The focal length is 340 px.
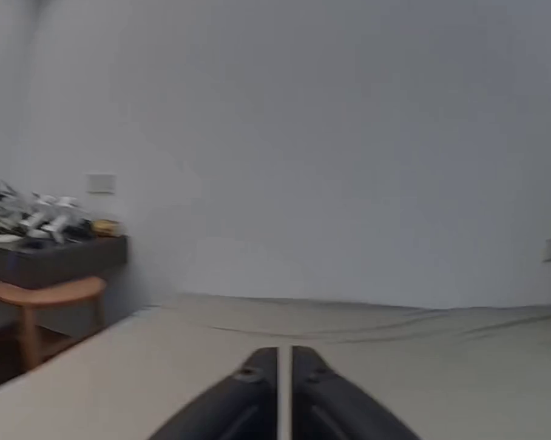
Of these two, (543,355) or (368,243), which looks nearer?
(543,355)

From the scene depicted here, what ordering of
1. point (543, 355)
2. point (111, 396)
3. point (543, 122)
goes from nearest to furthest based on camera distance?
point (111, 396)
point (543, 355)
point (543, 122)

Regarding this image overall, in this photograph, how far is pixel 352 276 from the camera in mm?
1386

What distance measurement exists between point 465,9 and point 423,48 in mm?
310

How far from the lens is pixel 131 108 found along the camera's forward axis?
1547 millimetres

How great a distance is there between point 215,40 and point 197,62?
5.23 inches

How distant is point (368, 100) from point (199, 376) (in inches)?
46.23

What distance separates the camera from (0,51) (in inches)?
58.81

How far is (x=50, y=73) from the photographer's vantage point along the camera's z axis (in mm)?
1663

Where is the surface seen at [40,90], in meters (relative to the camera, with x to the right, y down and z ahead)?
(-1.439, -0.765, 1.687)

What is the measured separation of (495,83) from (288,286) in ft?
4.123

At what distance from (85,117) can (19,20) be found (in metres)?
0.956

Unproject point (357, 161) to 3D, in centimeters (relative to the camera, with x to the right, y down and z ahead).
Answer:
(33.2, -23.5, 135.0)

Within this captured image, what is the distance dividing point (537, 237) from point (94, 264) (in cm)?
191.5

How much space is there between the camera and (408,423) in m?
0.619

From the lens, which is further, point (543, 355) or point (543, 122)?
point (543, 122)

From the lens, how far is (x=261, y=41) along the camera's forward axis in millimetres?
1393

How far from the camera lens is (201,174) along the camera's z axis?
4.888 feet

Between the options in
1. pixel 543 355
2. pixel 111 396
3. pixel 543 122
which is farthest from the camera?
pixel 543 122

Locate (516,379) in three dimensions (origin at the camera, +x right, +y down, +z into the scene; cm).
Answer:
(63.9, 43.8, 71.4)

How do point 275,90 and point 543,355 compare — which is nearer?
point 543,355

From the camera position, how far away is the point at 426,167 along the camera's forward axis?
129.5 centimetres

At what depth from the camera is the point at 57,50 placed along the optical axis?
164.5 cm
